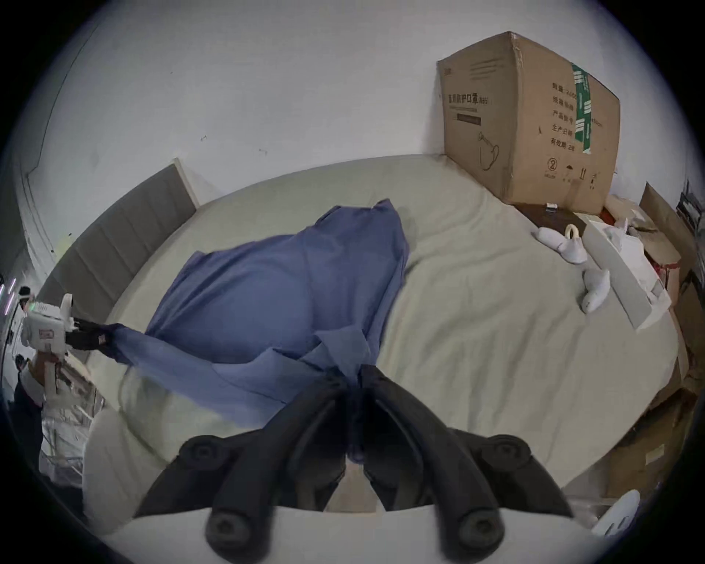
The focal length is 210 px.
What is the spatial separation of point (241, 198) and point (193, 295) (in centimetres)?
68.1

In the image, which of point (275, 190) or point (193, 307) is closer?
point (193, 307)

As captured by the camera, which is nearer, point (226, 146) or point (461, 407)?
point (461, 407)

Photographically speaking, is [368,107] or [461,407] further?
[368,107]

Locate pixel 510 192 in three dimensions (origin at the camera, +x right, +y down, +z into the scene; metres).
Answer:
(0.440, -0.249, 0.435)

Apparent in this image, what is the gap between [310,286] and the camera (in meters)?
0.32

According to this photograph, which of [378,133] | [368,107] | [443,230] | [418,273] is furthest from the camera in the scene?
[378,133]

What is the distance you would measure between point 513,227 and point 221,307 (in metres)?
0.63

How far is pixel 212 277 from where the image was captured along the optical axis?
0.40 metres

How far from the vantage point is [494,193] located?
50.2 centimetres

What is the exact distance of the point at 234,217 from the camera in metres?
0.68

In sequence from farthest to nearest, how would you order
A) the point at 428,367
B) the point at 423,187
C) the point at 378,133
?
the point at 378,133, the point at 423,187, the point at 428,367

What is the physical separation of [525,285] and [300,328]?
0.36 metres

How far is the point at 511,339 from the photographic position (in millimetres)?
218

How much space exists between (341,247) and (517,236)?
37.7 centimetres

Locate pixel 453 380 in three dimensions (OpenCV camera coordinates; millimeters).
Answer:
(116, 113, 205)

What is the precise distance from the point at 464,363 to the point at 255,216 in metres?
0.70

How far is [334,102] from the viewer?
28.91 inches

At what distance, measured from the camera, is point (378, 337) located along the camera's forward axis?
0.25 m

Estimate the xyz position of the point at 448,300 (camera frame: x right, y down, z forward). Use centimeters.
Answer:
(13.7, 2.5, 27.9)

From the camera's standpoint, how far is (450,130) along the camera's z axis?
71.1cm

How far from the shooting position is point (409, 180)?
0.61 m

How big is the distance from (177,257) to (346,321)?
0.72m
